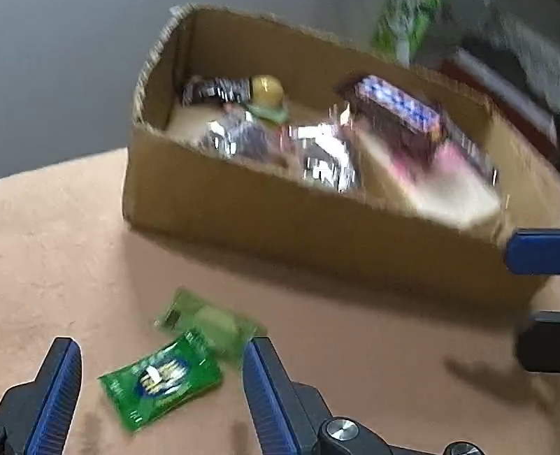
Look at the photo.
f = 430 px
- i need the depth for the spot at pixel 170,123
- Roughly 0.262 meters
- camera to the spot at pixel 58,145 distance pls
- Roughly 0.637 meters
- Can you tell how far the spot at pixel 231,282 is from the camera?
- Roughly 0.203 meters
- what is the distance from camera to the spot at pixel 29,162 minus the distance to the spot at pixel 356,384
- Roughly 0.431 meters
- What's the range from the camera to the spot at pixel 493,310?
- Roughly 0.253 meters
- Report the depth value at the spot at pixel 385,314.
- Roughly 0.224 meters
